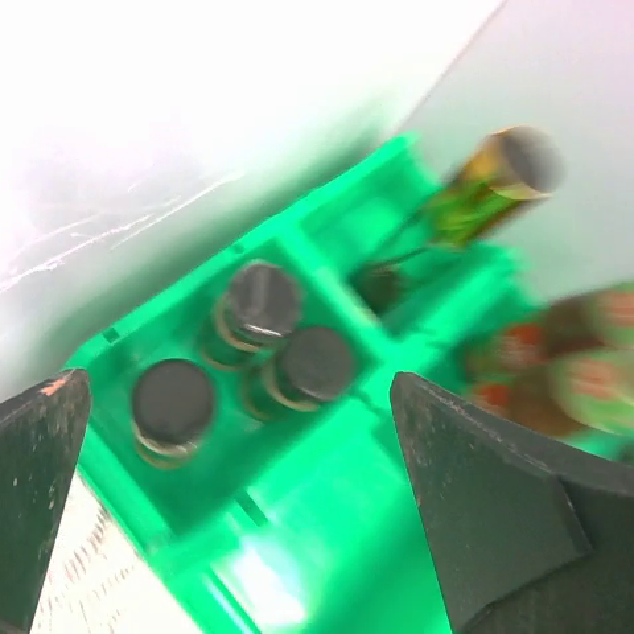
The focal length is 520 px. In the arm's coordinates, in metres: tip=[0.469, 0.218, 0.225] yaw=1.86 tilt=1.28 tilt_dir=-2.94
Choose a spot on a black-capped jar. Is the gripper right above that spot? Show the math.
Black-capped jar: pixel (173, 396)
Spot straight below the gripper: (179, 440)
Error right in the image ~ -0.003 m
Error up in the image ~ 0.020 m
Image right, in the arm's axes = (cos(yaw), sin(yaw)) = (cos(1.86), sin(1.86)) = (-0.285, 0.958)
Image up, in the arm's axes = (-sin(yaw), cos(yaw)) = (-0.958, -0.285)
Move = error right * image right + error up * image up = -0.003 * (-0.285, 0.958) + 0.020 * (-0.958, -0.285) = (-0.018, -0.009) m
Goal = tip + move = (0.469, 0.218) + (-0.018, -0.009) = (0.451, 0.209) m
Distance to move = sqrt((-0.018)**2 + (-0.009)**2) = 0.02012 m
Lined up (within 0.02 m)? 0.02012 >= 0.02, so no
